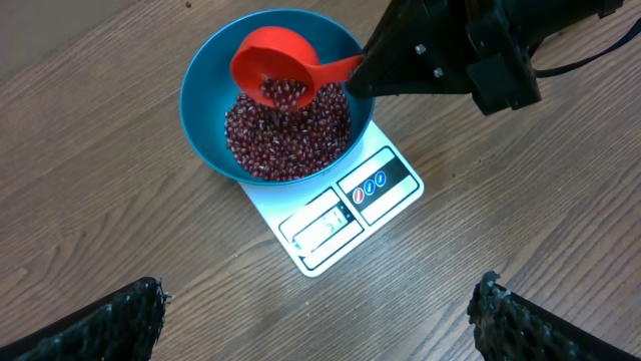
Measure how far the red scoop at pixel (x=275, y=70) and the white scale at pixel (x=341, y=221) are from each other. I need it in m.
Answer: 0.16 metres
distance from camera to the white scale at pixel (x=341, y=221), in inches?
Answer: 13 inches
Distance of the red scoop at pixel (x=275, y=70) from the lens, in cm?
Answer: 24 centimetres
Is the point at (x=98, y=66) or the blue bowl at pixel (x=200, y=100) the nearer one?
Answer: The blue bowl at pixel (x=200, y=100)
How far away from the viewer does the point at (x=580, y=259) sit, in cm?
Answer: 32 centimetres
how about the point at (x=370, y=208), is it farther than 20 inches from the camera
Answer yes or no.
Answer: No
